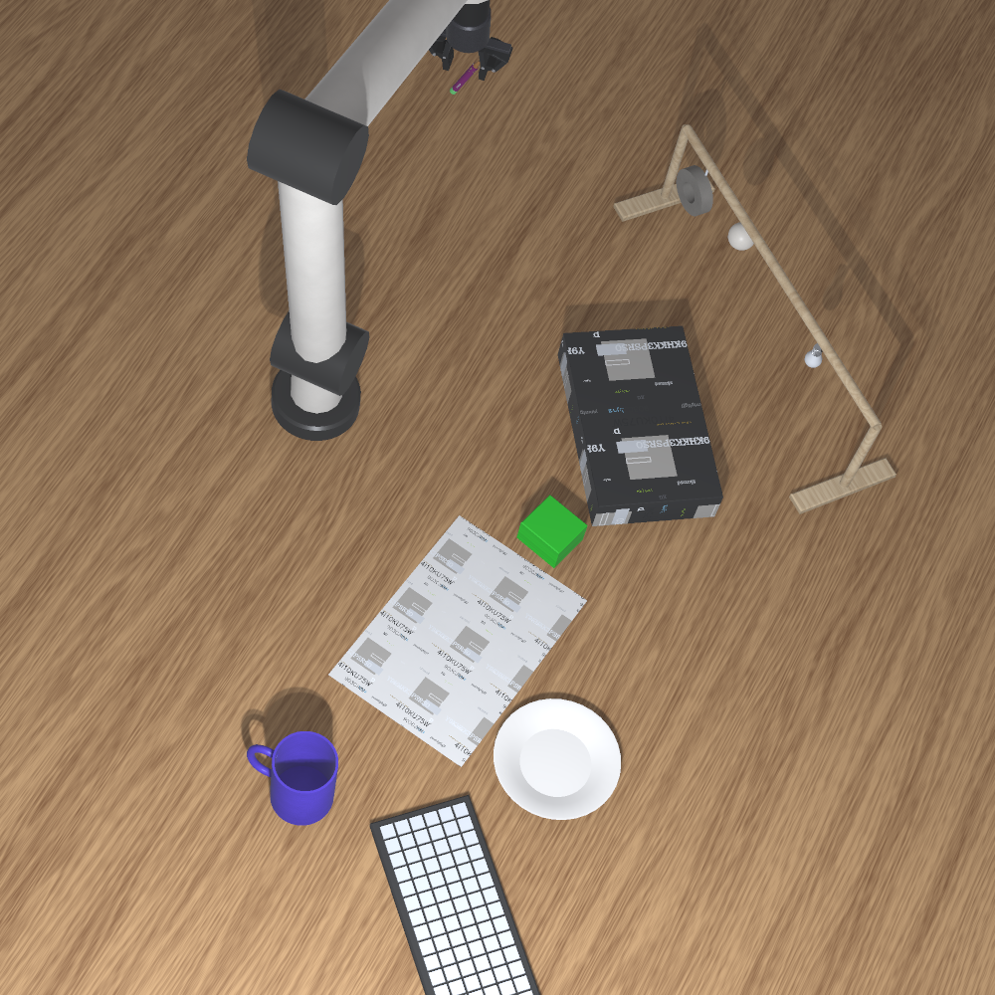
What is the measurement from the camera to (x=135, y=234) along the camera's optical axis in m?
2.810

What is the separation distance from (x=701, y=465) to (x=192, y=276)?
774 mm

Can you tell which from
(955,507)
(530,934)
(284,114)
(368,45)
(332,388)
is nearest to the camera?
(284,114)

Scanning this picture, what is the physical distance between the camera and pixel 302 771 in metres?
2.441

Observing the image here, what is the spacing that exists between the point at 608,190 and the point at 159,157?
67.2 centimetres

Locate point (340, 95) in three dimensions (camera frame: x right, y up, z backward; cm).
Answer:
(-17.1, 44.0, -213.4)

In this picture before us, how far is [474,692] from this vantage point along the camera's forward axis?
252.6cm

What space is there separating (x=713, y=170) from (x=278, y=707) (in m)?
0.983

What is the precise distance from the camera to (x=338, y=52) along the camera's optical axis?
302.3 centimetres

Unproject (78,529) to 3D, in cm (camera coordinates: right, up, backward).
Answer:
(-55.2, -4.3, -257.0)

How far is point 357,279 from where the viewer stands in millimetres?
2820

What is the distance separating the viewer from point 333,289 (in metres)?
2.369

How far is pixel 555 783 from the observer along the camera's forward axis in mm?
2475

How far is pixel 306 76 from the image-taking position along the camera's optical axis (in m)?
2.992

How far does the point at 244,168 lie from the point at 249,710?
2.844ft

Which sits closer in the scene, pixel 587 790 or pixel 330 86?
pixel 330 86

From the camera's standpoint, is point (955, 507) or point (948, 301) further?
point (948, 301)
